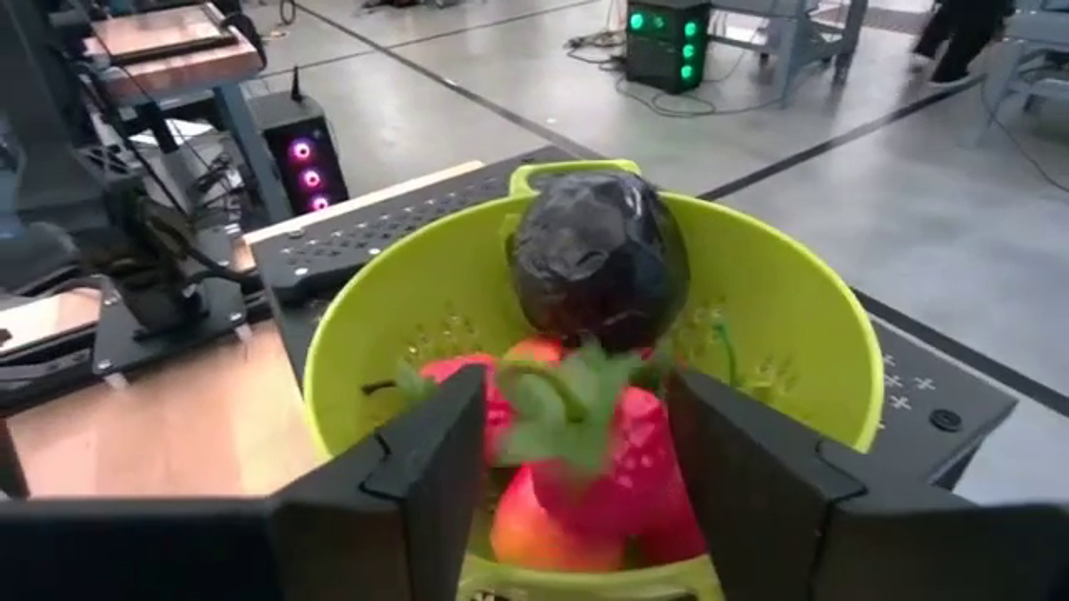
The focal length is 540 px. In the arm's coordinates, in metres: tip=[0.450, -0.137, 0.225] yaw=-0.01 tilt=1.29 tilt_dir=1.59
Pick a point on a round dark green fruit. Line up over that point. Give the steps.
Round dark green fruit: at (597, 252)
Spot straight below the gripper: (587, 439)
Gap right in the image ≈ 0.008 m
Gap up in the image ≈ 0.062 m
Image right, in the arm's axes = (cos(yaw), sin(yaw)) = (cos(-0.01), sin(-0.01)) = (1.000, -0.010)
Image up, in the arm's axes = (-sin(yaw), cos(yaw)) = (0.010, 1.000)
Move = gap right * image right + gap up * image up = 0.008 * (1.000, -0.010) + 0.062 * (0.010, 1.000) = (0.009, 0.062) m
Target = tip + move = (0.450, -0.137) + (0.009, 0.062) = (0.459, -0.075) m
Distance to move = sqrt(0.009^2 + 0.062^2) = 0.063 m
Lined up to begin with (within 0.02 m)? 0.063 >= 0.02, so no
